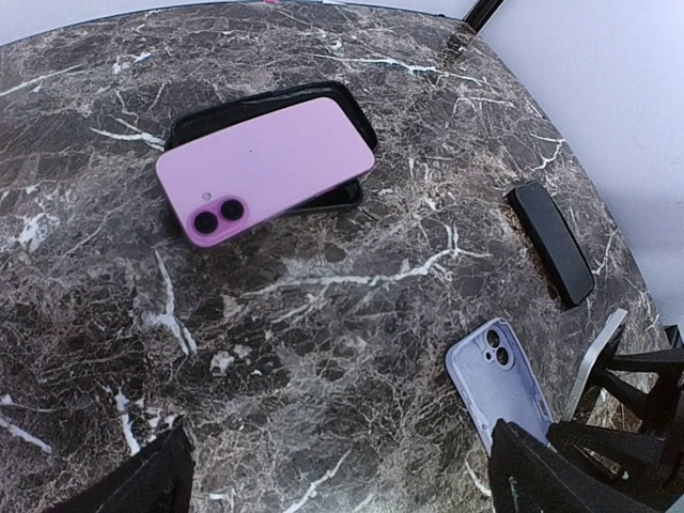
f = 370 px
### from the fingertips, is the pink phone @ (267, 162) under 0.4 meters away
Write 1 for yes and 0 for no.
1

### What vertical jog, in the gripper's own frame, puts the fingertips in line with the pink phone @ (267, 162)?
up by 0.049 meters

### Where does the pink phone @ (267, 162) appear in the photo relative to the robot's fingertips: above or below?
above

